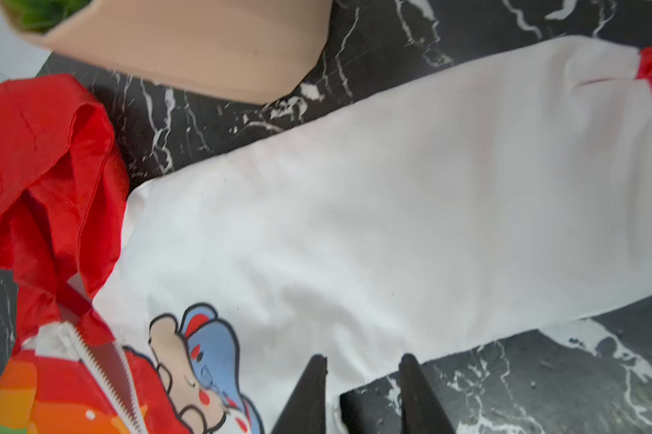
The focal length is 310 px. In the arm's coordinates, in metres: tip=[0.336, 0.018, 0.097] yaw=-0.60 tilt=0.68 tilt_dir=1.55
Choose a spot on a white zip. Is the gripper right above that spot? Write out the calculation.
White zip: at (132, 421)
Where the gripper would land: (424, 308)
Error right in the picture ~ -0.242 m
Error up in the picture ~ -0.110 m
Picture right, in the arm's axes = (cos(yaw), sin(yaw)) = (cos(-0.60), sin(-0.60)) = (0.825, -0.565)
Picture up, in the arm's axes = (-sin(yaw), cos(yaw)) = (0.565, 0.825)
Move = error right * picture right + error up * picture up = -0.242 * (0.825, -0.565) + (-0.110) * (0.565, 0.825) = (-0.262, 0.046) m
Goal = tip + move = (0.336, 0.018) + (-0.262, 0.046) = (0.074, 0.064) m
Length of the move = sqrt((-0.262)**2 + 0.046**2) = 0.266 m
Lined up (within 0.02 m)? 0.266 >= 0.02, so no
